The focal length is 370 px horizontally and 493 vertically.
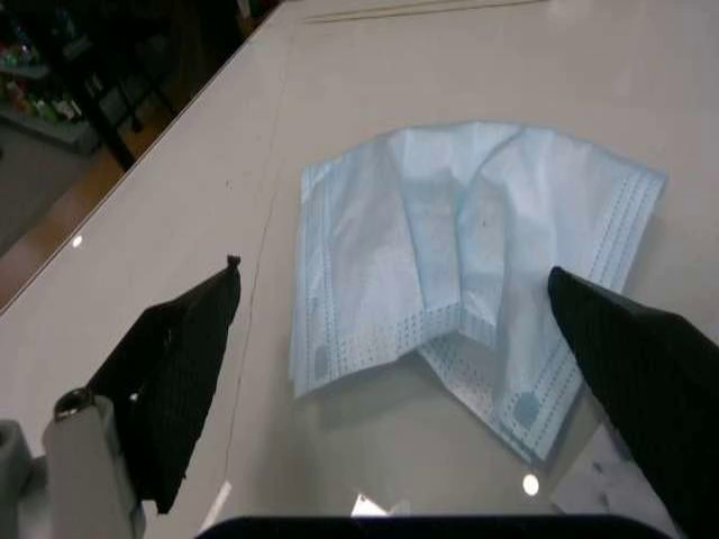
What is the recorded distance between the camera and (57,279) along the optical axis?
8.06 inches

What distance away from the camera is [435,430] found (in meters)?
0.11

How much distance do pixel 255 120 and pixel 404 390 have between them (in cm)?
16.5

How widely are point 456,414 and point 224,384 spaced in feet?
0.29

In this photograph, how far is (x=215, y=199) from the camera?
200mm

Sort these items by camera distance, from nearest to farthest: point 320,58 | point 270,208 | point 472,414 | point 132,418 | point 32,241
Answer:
point 132,418, point 472,414, point 270,208, point 320,58, point 32,241

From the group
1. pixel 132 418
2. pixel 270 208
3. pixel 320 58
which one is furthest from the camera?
pixel 320 58

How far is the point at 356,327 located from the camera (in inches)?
4.74

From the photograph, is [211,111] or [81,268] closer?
[81,268]

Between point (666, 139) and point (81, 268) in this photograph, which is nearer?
point (666, 139)

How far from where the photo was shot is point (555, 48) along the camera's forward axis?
0.603ft

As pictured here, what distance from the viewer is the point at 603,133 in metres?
0.15

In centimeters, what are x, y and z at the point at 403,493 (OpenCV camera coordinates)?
(1.4, 5.0, 10.8)

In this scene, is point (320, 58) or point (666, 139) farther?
point (320, 58)

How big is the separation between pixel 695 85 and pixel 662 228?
63mm

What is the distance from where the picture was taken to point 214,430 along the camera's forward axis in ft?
0.44

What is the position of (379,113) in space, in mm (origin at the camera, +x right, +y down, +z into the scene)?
(12, -64, 197)

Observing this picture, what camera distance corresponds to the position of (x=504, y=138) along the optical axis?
13.5cm

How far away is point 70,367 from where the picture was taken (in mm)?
169

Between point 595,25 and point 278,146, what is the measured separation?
0.569 ft

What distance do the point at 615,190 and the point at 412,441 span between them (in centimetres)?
8.9

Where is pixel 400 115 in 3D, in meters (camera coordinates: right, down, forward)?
(0.023, -0.062, 0.191)

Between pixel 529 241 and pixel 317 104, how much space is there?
0.14 meters
